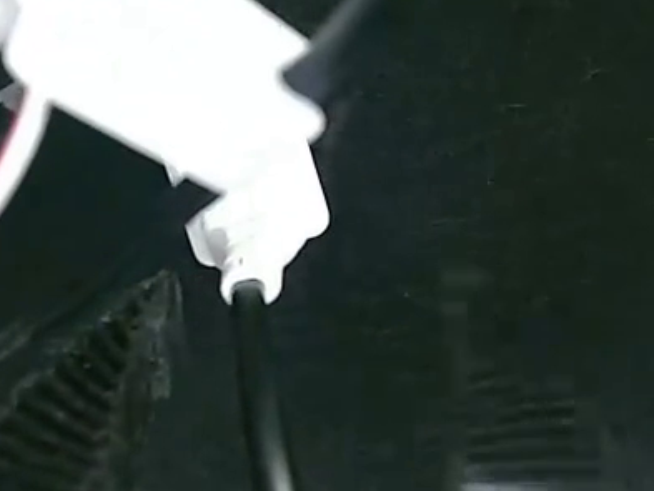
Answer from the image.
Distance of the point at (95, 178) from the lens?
about 17.1 cm
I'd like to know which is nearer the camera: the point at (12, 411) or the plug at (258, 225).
the point at (12, 411)
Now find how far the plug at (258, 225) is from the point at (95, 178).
about 4.9 cm
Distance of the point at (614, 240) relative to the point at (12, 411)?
about 15.9 cm
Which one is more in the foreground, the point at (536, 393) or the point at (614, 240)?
the point at (536, 393)
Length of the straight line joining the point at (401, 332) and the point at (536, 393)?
about 10.0 cm
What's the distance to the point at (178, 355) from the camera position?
about 19.4 cm
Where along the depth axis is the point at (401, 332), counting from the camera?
about 20.3 cm
